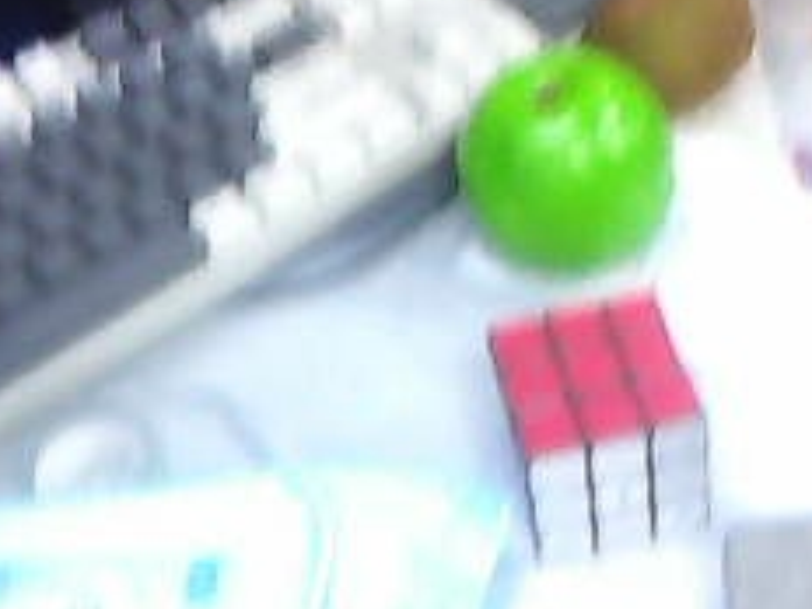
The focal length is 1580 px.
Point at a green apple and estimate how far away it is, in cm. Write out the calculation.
Location: (568, 138)
Edge pixels: (473, 209), (667, 112)
Size in the image = √((667 - 473)² + (209 - 112)²) = 217 px
Physical size ≈ 7.7 cm
Distance from the camera = focal length × physical size / size in the image = 1580 × 7.7 / 217 = 56.1 cm
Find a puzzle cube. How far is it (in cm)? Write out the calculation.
Location: (593, 379)
Edge pixels: (578, 305), (634, 544)
Size in the image = √((634 - 578)² + (544 - 305)²) = 245 px
Physical size ≈ 7.8 cm
Distance from the camera = focal length × physical size / size in the image = 1580 × 7.8 / 245 = 50.3 cm
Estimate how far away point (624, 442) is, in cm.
47.1
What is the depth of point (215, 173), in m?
0.588
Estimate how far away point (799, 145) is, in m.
0.570
